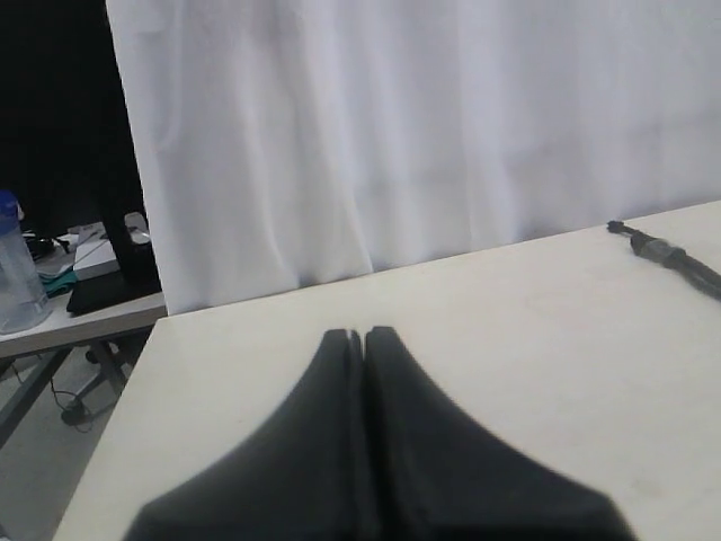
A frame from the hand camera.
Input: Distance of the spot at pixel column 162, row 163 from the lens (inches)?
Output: 26.0
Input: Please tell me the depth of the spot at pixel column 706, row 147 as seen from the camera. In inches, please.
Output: 28.7
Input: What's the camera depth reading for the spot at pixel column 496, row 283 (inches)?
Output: 25.4
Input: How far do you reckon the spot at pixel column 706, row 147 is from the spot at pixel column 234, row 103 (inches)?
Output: 23.7
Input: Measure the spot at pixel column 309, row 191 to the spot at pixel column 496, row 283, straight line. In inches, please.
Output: 9.7
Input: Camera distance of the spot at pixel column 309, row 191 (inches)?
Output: 26.4
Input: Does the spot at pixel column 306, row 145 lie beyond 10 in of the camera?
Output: yes
